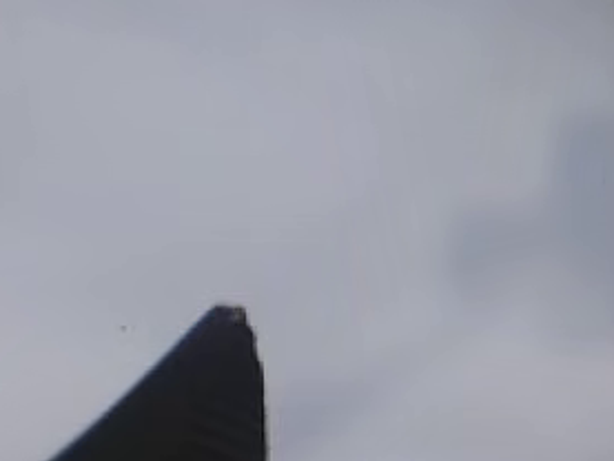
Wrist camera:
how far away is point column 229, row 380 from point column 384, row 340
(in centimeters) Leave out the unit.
19.6
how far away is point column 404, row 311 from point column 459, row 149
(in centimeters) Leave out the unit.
4.7
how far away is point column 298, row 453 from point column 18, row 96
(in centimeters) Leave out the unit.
11.8
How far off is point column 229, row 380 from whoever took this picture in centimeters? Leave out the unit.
10.5
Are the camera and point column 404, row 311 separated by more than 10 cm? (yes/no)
Yes.
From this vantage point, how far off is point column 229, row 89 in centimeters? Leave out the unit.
29.9
